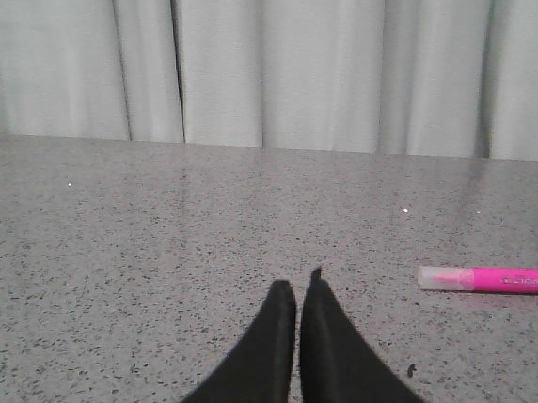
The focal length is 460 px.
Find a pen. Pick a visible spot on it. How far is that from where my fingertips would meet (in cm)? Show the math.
Where the fingertips would meet: at (300, 313), depth: about 11.6 cm
Pen: at (513, 281), depth: about 31.3 cm
Forward = object depth - fingertip depth = 31.3 - 11.6 = 19.7 cm
Right of the fingertips: about 14.2 cm
Down from the fingertips: about 3.4 cm
Total distance = sqrt(forward^2 + right^2 + down^2) = sqrt(19.7^2 + 14.2^2 + 3.4^2) = 24.5 cm
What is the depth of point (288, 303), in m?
0.098
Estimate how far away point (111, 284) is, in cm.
30.6
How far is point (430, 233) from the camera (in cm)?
40.1
